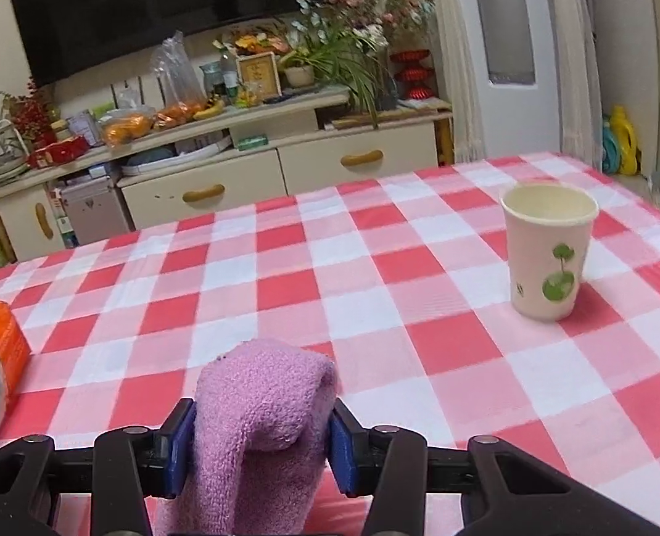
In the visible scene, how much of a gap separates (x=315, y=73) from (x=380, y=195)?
42.71 inches

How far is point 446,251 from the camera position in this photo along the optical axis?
40.0 centimetres

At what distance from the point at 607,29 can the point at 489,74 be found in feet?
2.338

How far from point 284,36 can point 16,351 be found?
4.885ft

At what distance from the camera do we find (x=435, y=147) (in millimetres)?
1478

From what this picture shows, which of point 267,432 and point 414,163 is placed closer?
point 267,432

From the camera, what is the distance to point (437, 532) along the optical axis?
0.175m

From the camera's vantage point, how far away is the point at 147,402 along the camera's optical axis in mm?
280

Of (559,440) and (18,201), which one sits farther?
(18,201)

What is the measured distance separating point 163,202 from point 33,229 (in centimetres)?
50.6

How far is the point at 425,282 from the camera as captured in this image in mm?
361

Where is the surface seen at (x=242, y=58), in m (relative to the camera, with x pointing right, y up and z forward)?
(-0.271, 0.707, 1.408)

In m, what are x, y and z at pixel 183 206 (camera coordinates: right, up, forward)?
(-0.466, 0.201, 1.418)

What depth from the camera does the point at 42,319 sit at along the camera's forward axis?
0.402m

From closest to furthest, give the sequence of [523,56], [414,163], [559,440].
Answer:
[559,440] < [523,56] < [414,163]

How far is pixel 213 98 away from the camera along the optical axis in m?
1.389

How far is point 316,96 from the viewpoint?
1371 millimetres

